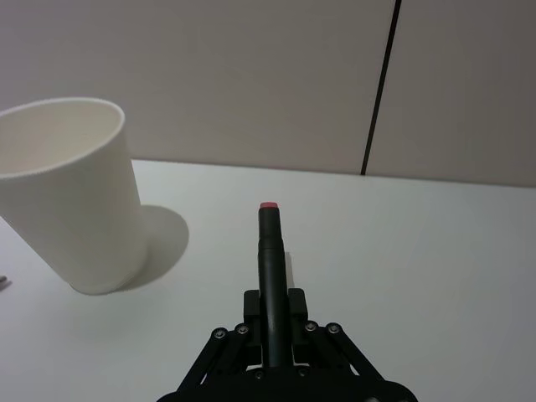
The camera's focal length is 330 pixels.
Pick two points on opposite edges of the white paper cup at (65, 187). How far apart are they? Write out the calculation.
Actual size ≈ 13.8 cm
Opposite edges: (50, 100), (85, 293)
Apparent size = √((85 − 50)² + (293 − 100)²) = 196 px
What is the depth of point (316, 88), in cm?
29.0
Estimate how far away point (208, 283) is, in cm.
25.0
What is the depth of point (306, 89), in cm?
29.2
